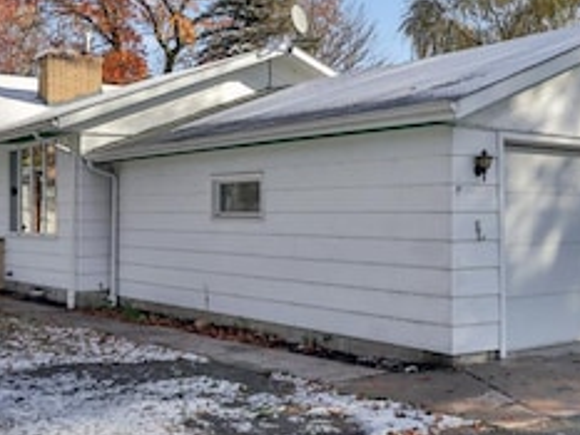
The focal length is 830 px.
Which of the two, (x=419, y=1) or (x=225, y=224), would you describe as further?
(x=419, y=1)

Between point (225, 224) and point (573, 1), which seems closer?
point (225, 224)

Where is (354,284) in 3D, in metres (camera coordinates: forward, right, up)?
(8.38, 0.62, -0.65)

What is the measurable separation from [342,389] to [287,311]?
2358 millimetres

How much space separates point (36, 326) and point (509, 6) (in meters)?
16.5

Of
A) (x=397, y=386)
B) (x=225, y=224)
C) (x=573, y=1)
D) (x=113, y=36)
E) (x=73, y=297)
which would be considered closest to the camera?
(x=397, y=386)

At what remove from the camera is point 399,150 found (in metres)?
7.84

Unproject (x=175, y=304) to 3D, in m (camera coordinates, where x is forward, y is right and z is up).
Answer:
(11.07, -1.55, -1.14)

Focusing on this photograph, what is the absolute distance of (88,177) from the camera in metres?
12.4

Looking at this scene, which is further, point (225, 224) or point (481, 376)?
point (225, 224)

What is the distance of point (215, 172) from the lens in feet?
33.7

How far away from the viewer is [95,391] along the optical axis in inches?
265

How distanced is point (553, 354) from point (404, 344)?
4.91ft

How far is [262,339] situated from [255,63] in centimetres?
605

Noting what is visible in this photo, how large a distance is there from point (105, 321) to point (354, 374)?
457 cm

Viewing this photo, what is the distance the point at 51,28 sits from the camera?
29.1 metres

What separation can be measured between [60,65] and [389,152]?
9.86 metres

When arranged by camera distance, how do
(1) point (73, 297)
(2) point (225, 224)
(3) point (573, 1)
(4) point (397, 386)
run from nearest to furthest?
(4) point (397, 386) → (2) point (225, 224) → (1) point (73, 297) → (3) point (573, 1)

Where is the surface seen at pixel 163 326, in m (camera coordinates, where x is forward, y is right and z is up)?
(10.57, -1.63, -1.37)

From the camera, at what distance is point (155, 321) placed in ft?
36.0

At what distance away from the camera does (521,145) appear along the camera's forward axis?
827cm

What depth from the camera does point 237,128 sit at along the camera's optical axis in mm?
9496

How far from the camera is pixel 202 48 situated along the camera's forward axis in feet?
99.2
